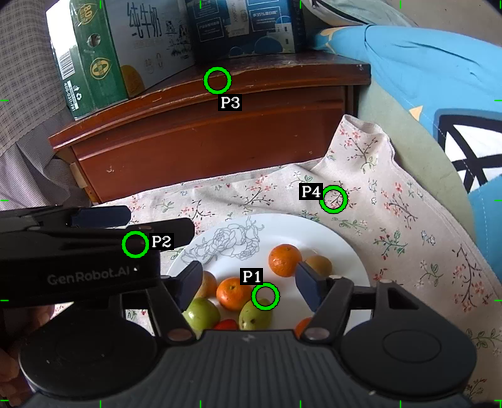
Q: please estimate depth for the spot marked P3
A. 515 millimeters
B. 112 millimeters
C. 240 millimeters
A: C. 240 millimeters
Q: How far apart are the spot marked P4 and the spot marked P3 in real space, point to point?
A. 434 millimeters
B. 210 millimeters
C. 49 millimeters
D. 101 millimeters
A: B. 210 millimeters
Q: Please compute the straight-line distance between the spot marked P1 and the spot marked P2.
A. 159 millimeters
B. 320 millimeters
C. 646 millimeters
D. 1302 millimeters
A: A. 159 millimeters
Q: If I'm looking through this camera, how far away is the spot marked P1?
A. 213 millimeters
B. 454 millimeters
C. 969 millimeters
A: A. 213 millimeters
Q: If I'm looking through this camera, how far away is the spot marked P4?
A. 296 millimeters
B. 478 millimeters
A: A. 296 millimeters
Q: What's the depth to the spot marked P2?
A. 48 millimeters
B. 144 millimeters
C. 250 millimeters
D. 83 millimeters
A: D. 83 millimeters
